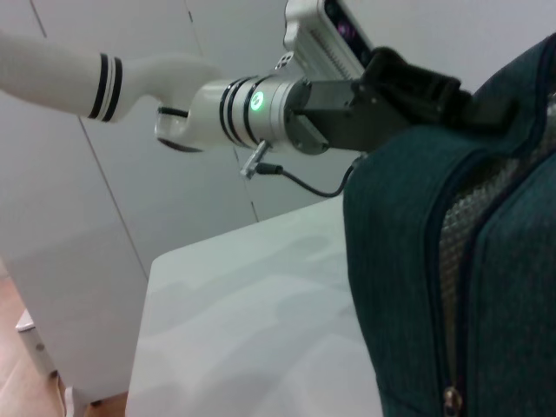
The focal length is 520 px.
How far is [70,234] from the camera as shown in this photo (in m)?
1.304

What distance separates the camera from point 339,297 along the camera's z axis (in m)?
0.511

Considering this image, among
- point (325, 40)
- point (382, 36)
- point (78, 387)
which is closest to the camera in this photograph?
point (325, 40)

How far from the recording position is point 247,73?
1264 millimetres

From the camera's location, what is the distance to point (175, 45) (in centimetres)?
122.0

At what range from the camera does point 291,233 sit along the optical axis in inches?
28.33

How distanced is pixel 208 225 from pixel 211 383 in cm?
95.1

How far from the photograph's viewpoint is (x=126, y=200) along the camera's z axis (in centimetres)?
130.5

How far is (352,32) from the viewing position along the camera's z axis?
43.7cm

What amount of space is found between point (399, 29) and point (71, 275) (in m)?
0.971

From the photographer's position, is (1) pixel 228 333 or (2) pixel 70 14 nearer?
(1) pixel 228 333

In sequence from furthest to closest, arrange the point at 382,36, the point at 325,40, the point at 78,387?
the point at 78,387, the point at 382,36, the point at 325,40

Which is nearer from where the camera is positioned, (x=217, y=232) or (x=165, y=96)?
(x=165, y=96)

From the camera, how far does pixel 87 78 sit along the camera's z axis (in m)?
0.442

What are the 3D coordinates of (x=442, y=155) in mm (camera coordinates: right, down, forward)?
(65, -22, 216)

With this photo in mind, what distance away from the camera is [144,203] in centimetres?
131.6

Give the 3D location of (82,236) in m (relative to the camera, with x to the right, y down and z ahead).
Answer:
(-0.500, 0.066, 1.312)

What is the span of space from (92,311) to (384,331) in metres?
1.297

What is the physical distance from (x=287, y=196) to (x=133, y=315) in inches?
20.40

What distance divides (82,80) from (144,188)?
2.902 feet

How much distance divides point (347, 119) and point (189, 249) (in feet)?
1.501

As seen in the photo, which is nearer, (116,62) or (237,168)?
(116,62)

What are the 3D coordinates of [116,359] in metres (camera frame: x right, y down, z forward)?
(-0.455, 0.407, 1.446)
